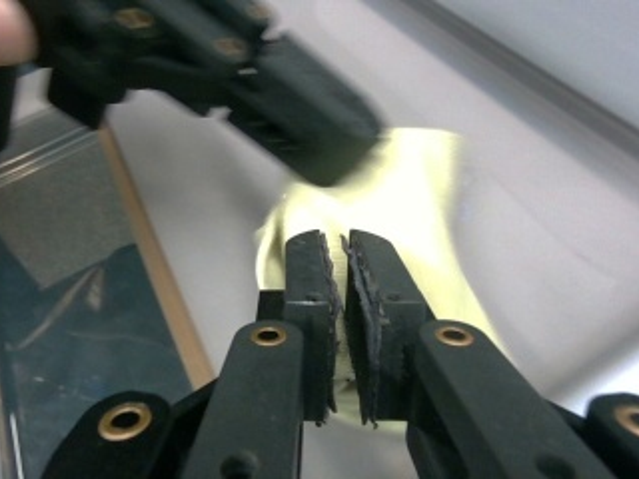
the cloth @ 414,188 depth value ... 10.3 centimeters.
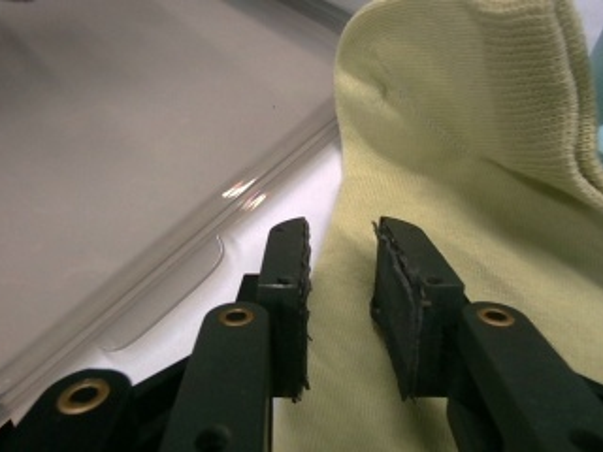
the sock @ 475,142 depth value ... 10.5 centimeters.
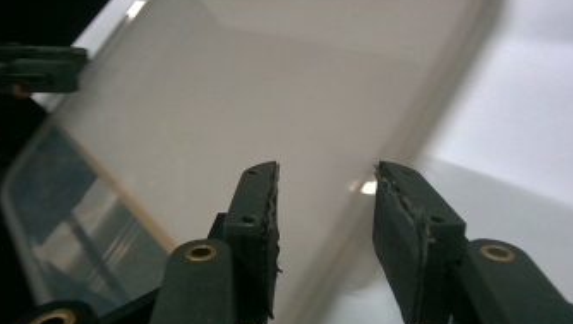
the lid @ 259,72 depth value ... 19.5 centimeters.
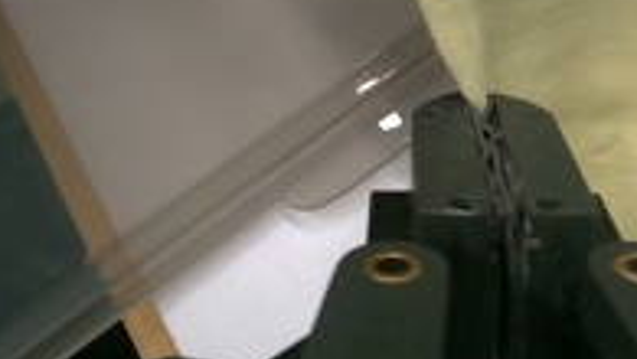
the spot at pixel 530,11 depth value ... 9.7 centimeters.
